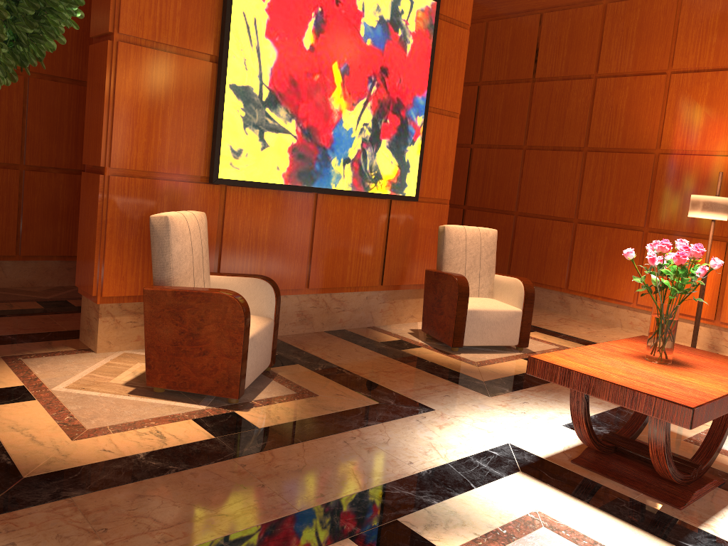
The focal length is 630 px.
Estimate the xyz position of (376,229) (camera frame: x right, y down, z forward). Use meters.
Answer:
(0.11, -0.15, 5.35)

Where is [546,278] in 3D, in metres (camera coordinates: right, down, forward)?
(2.13, 0.36, 7.35)

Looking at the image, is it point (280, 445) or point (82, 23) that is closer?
point (280, 445)

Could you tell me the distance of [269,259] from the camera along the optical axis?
468 cm

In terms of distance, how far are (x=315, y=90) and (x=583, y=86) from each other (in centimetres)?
374

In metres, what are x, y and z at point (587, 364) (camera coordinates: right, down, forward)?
(1.00, 0.52, 2.82)

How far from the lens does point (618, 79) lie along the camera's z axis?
673 centimetres

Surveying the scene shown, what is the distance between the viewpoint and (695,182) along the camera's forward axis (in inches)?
242

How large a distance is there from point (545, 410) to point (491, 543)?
5.39ft

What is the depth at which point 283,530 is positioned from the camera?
2.21m

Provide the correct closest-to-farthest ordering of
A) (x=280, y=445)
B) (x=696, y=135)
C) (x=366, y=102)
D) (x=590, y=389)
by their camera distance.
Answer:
(x=590, y=389) < (x=280, y=445) < (x=366, y=102) < (x=696, y=135)

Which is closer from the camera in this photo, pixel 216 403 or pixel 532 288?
pixel 216 403

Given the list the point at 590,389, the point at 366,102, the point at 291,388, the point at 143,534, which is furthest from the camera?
the point at 366,102

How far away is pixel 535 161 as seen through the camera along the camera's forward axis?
24.5ft

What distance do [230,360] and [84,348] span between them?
134cm

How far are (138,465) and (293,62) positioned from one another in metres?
2.96

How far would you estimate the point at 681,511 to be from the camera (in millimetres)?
2662

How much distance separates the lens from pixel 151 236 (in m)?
3.39

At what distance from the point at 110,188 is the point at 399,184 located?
2407mm

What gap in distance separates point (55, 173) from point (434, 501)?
4686mm

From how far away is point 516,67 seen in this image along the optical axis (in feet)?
25.2

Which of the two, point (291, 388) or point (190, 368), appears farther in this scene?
point (291, 388)

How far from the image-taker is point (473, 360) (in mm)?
4761
